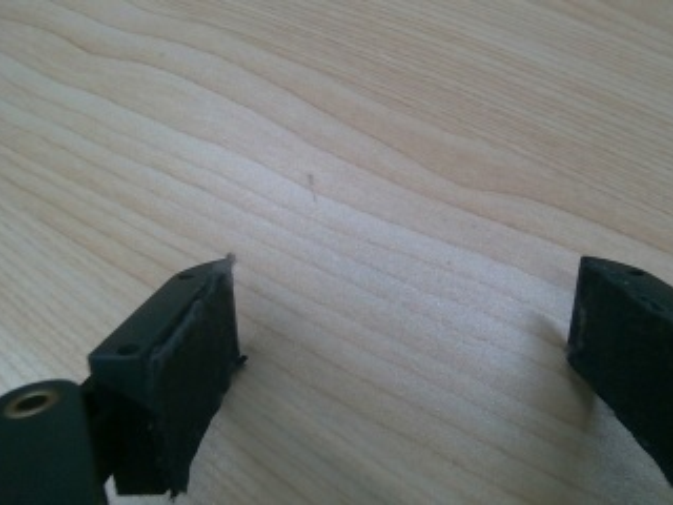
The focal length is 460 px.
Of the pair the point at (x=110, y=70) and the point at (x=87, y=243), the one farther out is the point at (x=110, y=70).
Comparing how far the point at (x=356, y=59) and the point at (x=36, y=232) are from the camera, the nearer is the point at (x=36, y=232).
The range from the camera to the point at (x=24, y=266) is 13.5 centimeters.
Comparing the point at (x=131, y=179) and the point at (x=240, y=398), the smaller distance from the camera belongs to the point at (x=240, y=398).
